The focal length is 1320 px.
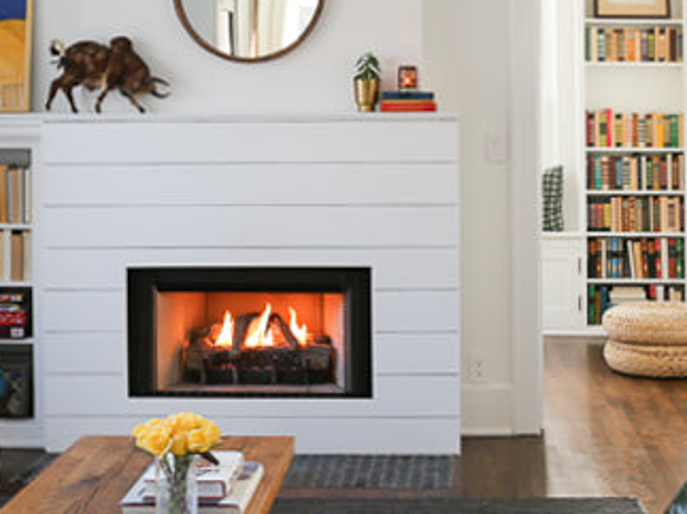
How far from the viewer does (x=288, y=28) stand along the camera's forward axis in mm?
5366

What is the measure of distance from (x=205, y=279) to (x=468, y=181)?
116 cm

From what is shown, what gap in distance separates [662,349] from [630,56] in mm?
2235

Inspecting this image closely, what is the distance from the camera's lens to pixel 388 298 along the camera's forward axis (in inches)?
205

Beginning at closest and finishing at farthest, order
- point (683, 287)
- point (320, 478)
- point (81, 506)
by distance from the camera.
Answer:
point (81, 506)
point (320, 478)
point (683, 287)

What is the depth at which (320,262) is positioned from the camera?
17.1 feet

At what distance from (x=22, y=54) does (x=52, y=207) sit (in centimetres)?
71

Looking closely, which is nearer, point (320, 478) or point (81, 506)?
point (81, 506)

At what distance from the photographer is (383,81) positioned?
5.31m

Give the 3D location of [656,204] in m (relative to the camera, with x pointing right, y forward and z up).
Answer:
(1.98, 8.24, 0.33)

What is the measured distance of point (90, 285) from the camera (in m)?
5.32

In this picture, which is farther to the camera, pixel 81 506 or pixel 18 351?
pixel 18 351

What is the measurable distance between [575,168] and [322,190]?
135 inches

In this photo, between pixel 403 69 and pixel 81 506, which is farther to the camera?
pixel 403 69

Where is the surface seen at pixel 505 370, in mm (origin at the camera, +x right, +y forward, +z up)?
(689, 5561, -484)

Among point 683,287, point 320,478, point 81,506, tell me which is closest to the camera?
point 81,506

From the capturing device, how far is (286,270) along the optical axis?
527 centimetres

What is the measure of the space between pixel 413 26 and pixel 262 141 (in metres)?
0.76

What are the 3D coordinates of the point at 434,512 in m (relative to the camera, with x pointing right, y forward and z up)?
(0.30, 4.29, -0.84)

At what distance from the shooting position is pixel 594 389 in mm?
6590

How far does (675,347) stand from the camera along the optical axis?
22.1ft

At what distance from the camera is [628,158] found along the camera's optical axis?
827cm

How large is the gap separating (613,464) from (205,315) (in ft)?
5.77
